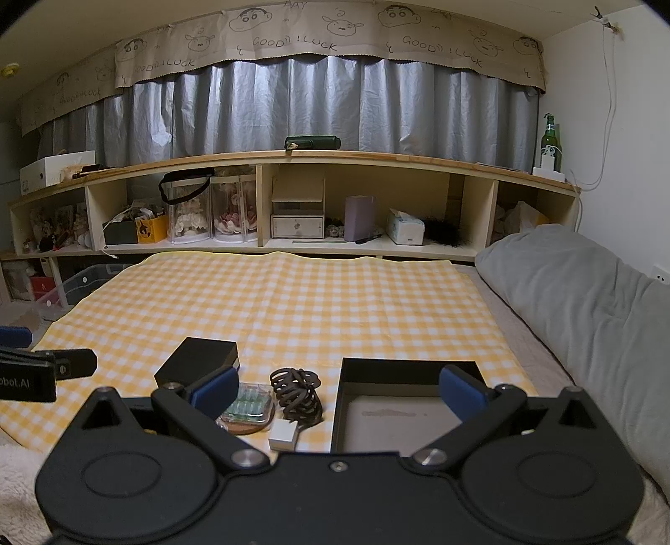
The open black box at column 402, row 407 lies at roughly 43.1 cm from the camera.
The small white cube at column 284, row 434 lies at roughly 36.3 cm from the camera.
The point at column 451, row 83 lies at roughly 97.2 cm from the camera.
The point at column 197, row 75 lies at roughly 95.3 cm from the camera.
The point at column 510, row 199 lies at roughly 104.8 cm from the camera.
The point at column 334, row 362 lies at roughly 53.0 cm from the camera.
